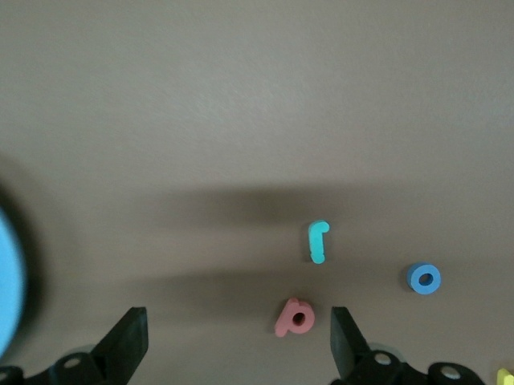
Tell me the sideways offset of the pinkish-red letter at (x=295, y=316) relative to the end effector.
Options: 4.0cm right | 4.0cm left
4.0cm right
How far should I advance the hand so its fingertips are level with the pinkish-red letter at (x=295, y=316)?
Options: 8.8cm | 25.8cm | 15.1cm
8.8cm
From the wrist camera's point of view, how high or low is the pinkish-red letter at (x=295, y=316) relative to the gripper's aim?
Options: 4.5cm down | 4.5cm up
4.5cm down
